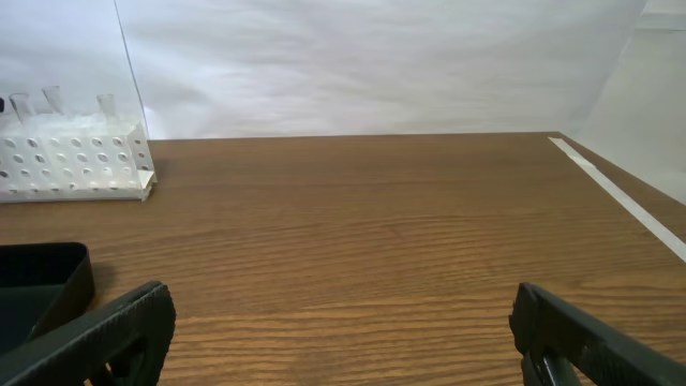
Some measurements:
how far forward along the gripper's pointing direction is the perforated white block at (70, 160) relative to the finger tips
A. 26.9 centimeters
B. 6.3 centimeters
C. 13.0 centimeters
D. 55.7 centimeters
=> A
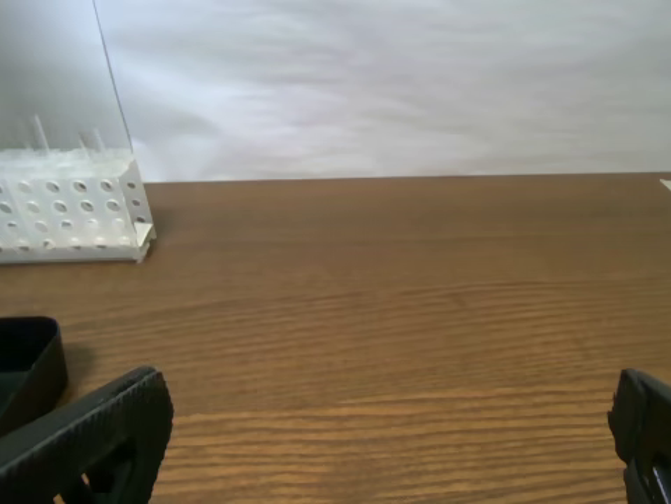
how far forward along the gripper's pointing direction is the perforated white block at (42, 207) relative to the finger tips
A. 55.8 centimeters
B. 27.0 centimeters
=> B
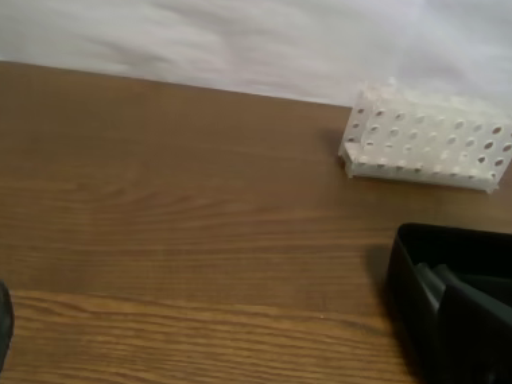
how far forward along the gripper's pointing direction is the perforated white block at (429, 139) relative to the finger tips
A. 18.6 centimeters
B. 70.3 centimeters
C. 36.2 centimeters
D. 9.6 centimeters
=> C
